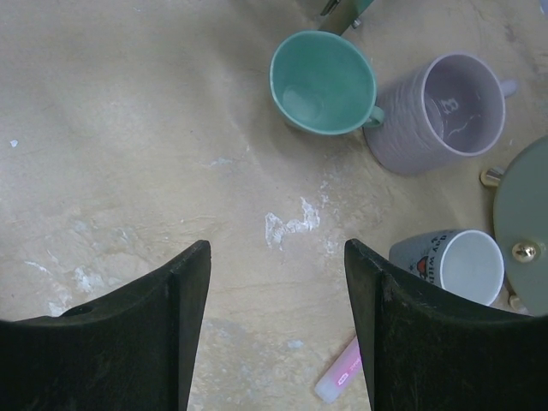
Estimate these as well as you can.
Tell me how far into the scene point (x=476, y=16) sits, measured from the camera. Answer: 40.0 centimetres
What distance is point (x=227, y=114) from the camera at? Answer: 31.3 centimetres
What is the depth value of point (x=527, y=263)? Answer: 33.9 centimetres
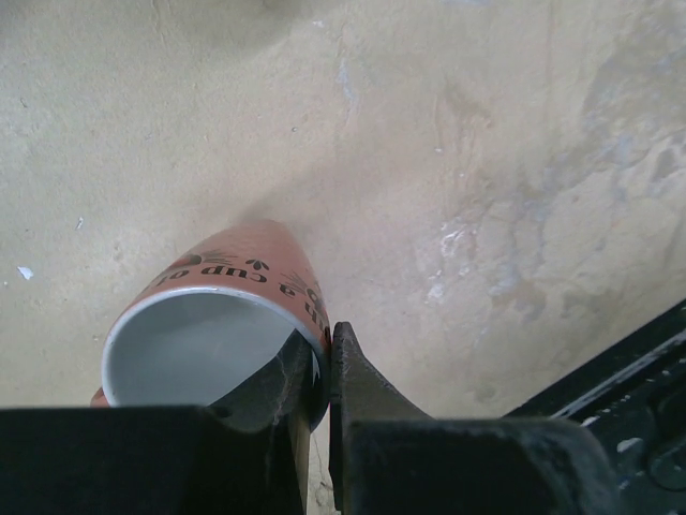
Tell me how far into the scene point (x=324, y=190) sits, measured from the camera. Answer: 22.5 centimetres
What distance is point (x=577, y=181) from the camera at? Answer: 25.2 centimetres
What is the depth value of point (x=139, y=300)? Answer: 11.4 centimetres
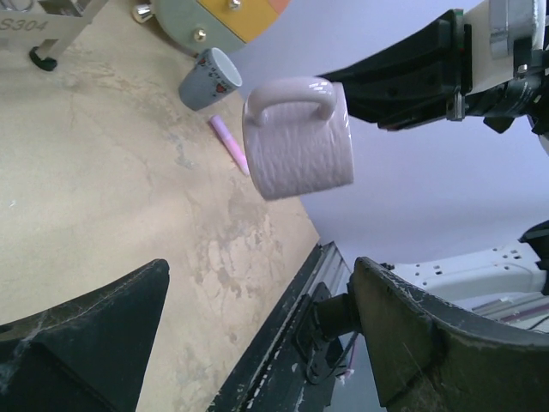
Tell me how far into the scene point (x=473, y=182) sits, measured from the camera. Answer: 70.7 centimetres
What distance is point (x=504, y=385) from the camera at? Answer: 5.4 centimetres
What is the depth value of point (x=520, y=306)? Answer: 72.5 centimetres
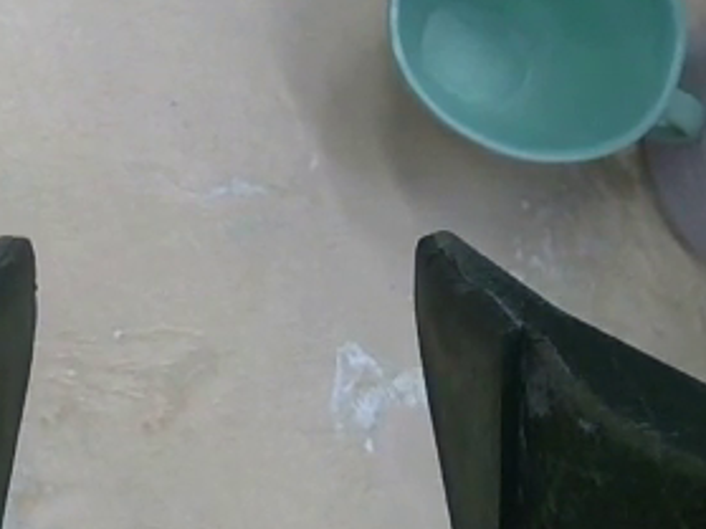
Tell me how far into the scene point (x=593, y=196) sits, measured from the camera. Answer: 37.5 centimetres
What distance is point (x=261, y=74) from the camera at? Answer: 34.6 centimetres
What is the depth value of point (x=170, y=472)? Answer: 33.9 centimetres
